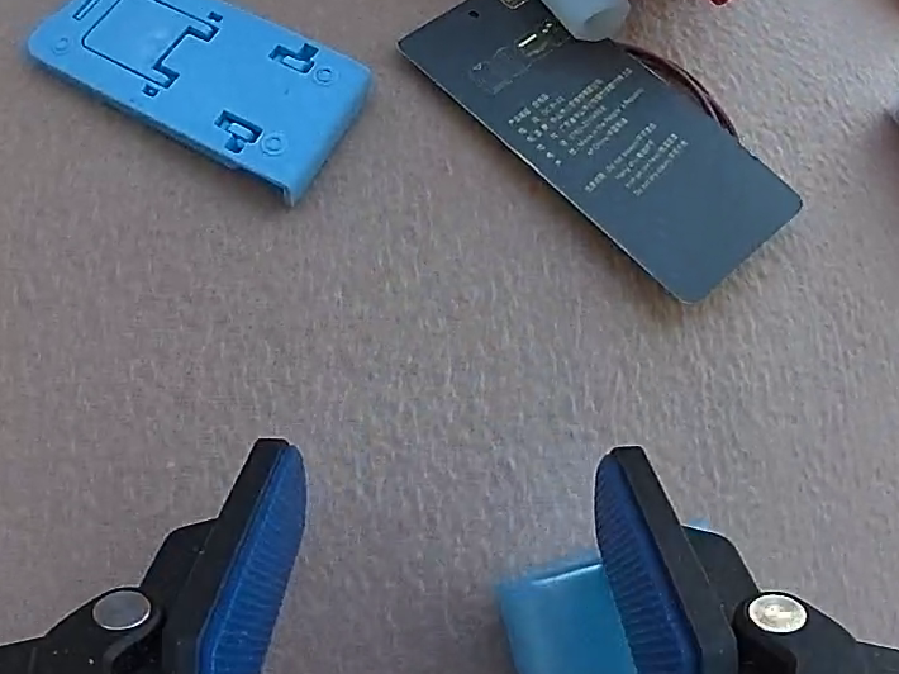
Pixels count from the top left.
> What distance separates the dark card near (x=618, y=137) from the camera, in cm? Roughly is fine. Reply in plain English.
The range from the camera to the dark card near (x=618, y=137) is 18 centimetres.
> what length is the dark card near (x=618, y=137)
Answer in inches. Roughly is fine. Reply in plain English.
The length of the dark card near (x=618, y=137) is about 4 inches.
